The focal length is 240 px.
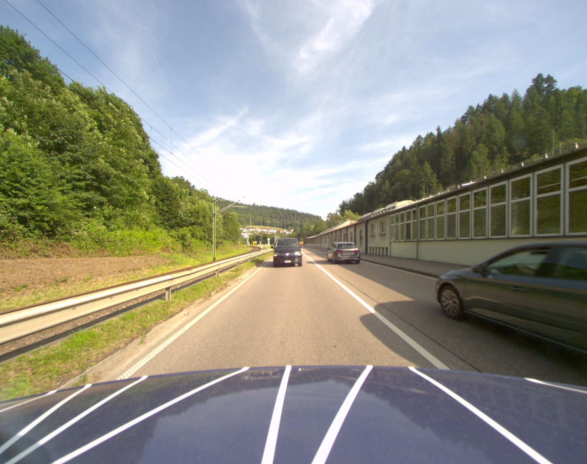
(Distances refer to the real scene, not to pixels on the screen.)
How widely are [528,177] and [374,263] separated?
8.88 meters

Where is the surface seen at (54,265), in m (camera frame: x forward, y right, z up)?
(12.81, -13.17, -1.85)

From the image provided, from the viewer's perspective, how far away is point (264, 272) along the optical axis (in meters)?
13.6

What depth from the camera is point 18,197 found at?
508 inches

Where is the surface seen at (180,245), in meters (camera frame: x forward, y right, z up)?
(32.88, -15.73, -1.85)

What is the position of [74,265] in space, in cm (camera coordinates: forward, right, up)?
(1363, -1281, -196)

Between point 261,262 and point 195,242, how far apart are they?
24.0m

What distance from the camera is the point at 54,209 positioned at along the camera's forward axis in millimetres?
14288

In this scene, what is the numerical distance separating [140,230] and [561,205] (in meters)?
38.9

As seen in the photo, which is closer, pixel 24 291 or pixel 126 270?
pixel 24 291

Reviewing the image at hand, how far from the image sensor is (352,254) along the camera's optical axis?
14442 mm

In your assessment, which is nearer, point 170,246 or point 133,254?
point 133,254

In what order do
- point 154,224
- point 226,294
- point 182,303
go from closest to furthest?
1. point 182,303
2. point 226,294
3. point 154,224

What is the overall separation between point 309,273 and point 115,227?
756 inches

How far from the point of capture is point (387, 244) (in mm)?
22930

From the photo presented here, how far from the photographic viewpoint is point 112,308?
390 centimetres

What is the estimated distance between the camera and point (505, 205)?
33.8 ft

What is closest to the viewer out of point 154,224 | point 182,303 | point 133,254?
point 182,303

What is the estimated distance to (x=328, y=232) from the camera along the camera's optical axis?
193 feet

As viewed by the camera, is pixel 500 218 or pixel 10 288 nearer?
pixel 10 288

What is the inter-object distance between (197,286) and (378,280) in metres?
6.92

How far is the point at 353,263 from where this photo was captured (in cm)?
1659

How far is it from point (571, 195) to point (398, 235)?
12.5 m
